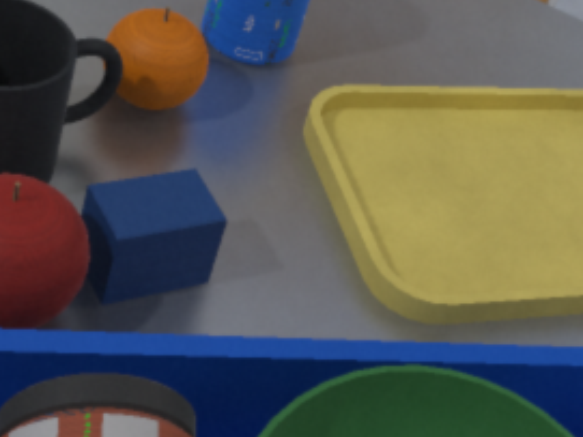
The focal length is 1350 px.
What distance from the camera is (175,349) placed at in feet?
1.992

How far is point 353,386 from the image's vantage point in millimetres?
594

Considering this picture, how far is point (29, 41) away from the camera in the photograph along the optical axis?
76.4 cm

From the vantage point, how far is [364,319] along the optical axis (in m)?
0.754

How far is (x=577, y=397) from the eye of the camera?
26.72 inches

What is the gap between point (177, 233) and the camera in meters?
0.702

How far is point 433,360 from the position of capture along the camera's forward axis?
63.9cm

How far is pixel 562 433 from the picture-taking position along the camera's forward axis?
1.947ft

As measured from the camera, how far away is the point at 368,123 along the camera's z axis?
34.60 inches
